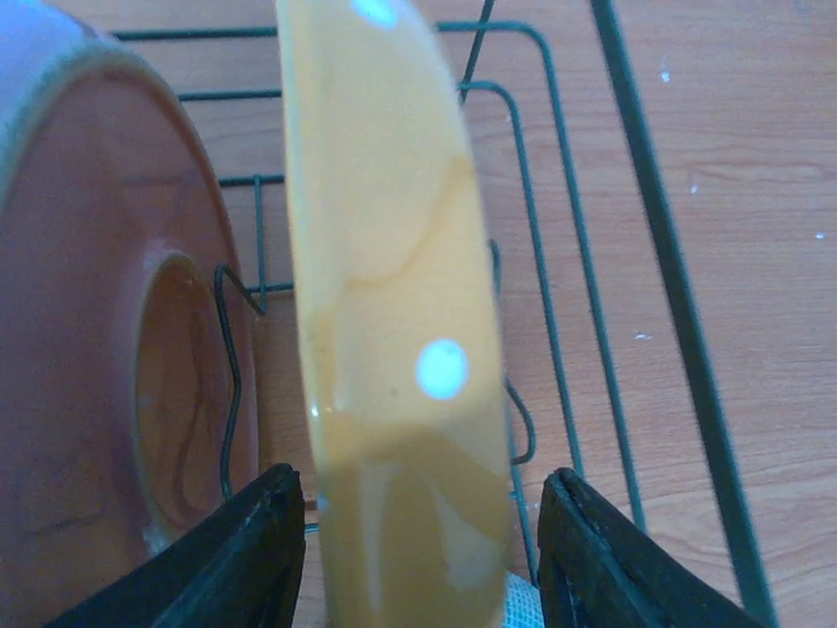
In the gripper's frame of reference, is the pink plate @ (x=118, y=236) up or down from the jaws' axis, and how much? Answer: up 3.9 cm
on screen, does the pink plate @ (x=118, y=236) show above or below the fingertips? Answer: above
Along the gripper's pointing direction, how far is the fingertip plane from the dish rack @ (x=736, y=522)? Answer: about 10.0 cm
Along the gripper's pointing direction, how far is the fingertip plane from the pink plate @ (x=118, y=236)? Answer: about 2.7 cm
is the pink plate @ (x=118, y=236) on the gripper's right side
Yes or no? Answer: no
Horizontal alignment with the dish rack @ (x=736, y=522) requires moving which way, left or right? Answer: right
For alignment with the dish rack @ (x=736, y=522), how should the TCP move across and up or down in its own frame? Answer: right 14.9 cm / down 12.8 cm
